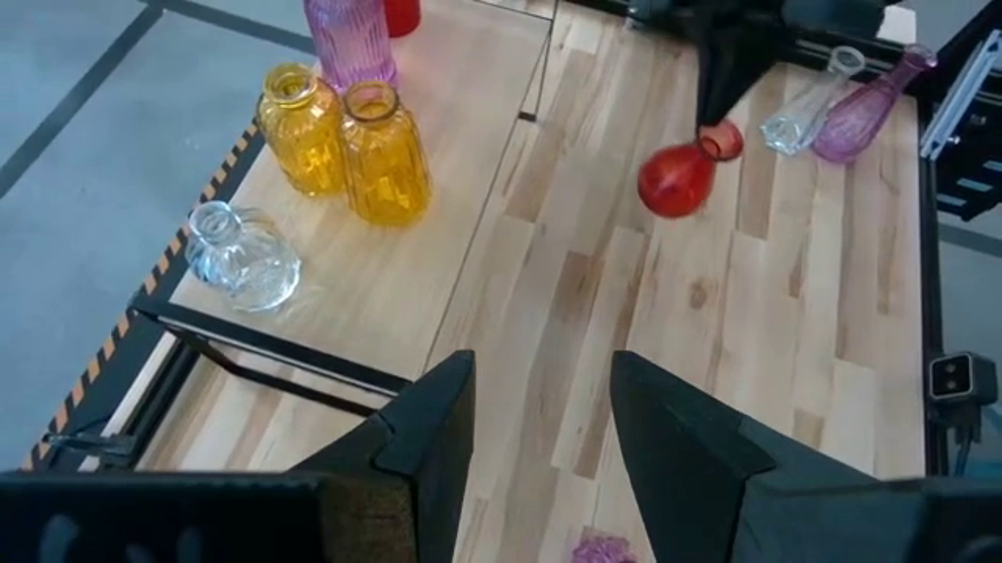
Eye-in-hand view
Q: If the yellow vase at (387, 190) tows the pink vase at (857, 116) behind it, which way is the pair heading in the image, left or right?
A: left
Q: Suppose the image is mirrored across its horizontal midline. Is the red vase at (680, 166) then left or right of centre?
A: right
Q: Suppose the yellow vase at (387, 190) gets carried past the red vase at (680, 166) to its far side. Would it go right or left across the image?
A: right
